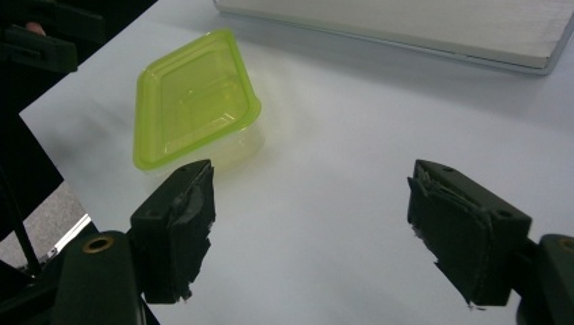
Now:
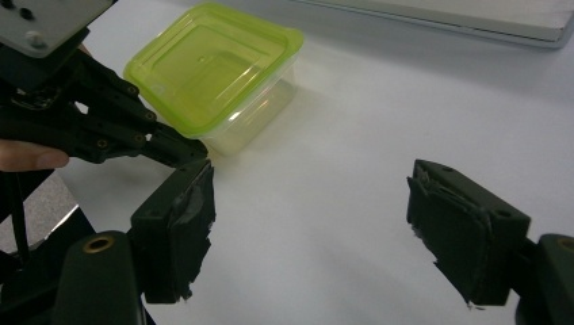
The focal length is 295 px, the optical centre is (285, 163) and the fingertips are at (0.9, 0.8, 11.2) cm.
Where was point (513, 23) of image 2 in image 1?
[503, 52]
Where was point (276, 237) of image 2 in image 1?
[273, 244]
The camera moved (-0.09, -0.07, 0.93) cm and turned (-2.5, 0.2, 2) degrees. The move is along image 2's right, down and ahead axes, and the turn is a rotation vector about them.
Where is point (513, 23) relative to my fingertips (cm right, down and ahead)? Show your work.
Same point in image 1: (503, 52)
Lens distortion: small
Corrected for the turn = (503, 52) rotated by (2.5, -0.2, -2) degrees = (501, 30)
Shift in x = 501 − 513 = -12 px
Pixels from centre = 501 − 285 = 216 px
Depth = (focal length × move right − pixels from centre × move ahead) / shift = (295 × (-0.09) − 216 × 0.93) / (-12) = (-26.55 − 200.88) / (-12) = -227.43 / (-12) = 19.0 cm
Right of the camera ≈ 14.9 cm
Down from the camera ≈ -9.1 cm
From the fingertips = (right, down, depth) − fingertips = (14.9, -9.1, 19.0) − (0.9, 0.8, 11.2) = (14.0, -9.9, 7.8) cm
Between the fingers? no
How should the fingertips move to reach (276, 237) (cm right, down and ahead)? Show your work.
Same point in image 1: (273, 244)
Lens distortion: small
Corrected for the turn = (273, 244) rotated by (2.5, -0.2, -2) degrees = (275, 231)
Shift in y = 231 − 237 = -6 px, too small to triangulate
Depth by eye ≈ 19.3 cm
Right of the camera = (x − centre x) × depth / focal length = (276 − 285) × 19.3 / 295 = -0.6 cm
Down from the camera = (y − centre y) × depth / focal length = (237 − 163) × 19.3 / 295 = 4.8 cm
From the fingertips = (right, down, depth) − fingertips = (-0.6, 4.8, 19.3) − (0.9, 0.8, 11.2) = (-1.5, 4.0, 8.1) cm
Between the fingers? no
